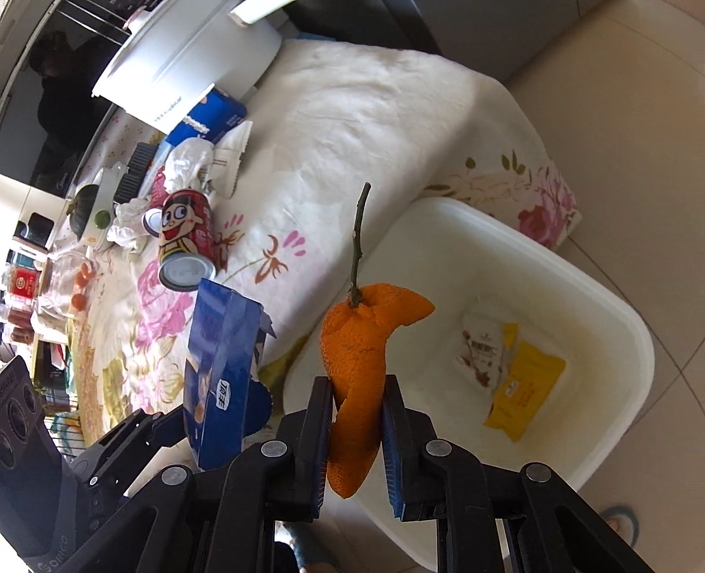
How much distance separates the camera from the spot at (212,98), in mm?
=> The camera is 277 millimeters from the spot at (212,98).
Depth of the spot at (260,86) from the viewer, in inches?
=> Around 12.7 inches.
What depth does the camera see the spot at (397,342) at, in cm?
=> It's roughly 34.0 centimeters from the lens.
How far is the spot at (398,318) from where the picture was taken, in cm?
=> Its depth is about 10.0 centimeters.
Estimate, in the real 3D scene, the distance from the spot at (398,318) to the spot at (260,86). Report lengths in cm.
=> 36.1 centimeters or so.
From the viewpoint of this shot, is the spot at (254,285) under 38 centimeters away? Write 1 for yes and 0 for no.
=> 1
